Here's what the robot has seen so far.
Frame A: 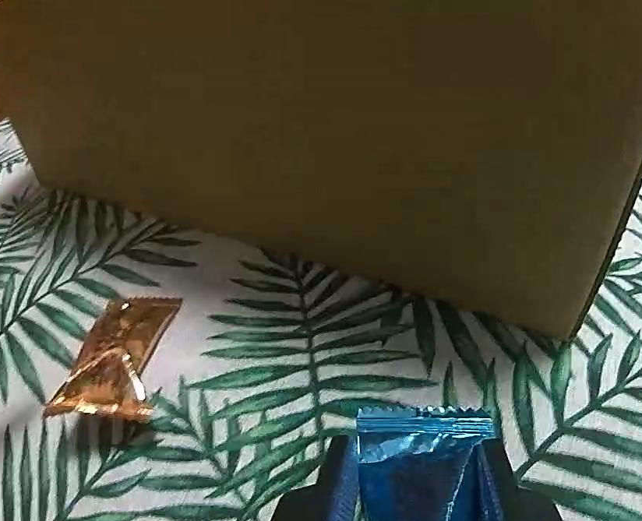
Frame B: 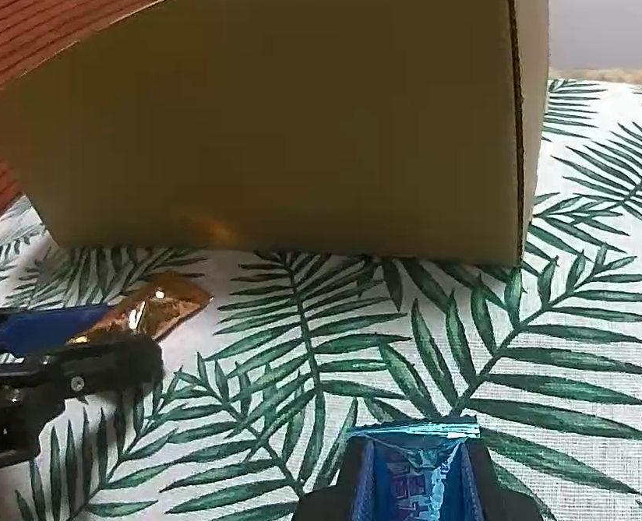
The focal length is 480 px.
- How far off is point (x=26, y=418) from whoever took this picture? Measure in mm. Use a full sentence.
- The distance from the camera to point (x=26, y=418) is 113 mm.
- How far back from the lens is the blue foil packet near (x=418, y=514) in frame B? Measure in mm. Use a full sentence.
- The blue foil packet near (x=418, y=514) in frame B appears at a camera distance of 98 mm.
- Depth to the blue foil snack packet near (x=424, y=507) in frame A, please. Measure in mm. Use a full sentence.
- The blue foil snack packet near (x=424, y=507) in frame A appears at a camera distance of 99 mm.
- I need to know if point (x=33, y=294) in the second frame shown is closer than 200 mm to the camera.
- nope
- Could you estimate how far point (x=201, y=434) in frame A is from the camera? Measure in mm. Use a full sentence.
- From where the picture was taken, point (x=201, y=434) in frame A is about 137 mm away.
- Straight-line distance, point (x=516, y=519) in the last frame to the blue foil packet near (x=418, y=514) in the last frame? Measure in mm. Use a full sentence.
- The blue foil packet near (x=418, y=514) in the last frame lies at a distance from point (x=516, y=519) in the last frame of about 29 mm.
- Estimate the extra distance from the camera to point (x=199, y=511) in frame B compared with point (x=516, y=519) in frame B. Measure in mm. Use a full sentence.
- Compared with point (x=516, y=519) in frame B, point (x=199, y=511) in frame B is farther from the lens by 55 mm.
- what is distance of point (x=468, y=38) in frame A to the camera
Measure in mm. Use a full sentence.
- The range from the camera to point (x=468, y=38) in frame A is 92 mm.
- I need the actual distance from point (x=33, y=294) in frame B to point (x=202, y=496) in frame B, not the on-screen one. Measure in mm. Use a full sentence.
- The vector from point (x=33, y=294) in frame B to point (x=202, y=496) in frame B has a length of 216 mm.
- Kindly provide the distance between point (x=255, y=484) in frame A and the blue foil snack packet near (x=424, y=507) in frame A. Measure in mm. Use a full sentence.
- distance from point (x=255, y=484) in frame A to the blue foil snack packet near (x=424, y=507) in frame A is roughly 50 mm
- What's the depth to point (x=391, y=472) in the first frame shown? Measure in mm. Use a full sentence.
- Relative to the camera, point (x=391, y=472) in the first frame shown sits at a depth of 108 mm.
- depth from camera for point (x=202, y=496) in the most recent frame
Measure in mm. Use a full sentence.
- The distance between the lens and point (x=202, y=496) in the most recent frame is 135 mm.
